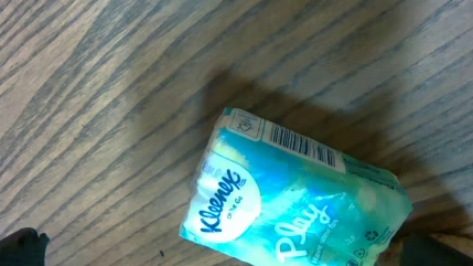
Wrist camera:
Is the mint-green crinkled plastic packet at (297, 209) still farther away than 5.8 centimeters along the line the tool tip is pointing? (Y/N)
N
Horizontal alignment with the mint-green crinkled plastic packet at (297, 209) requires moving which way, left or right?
right
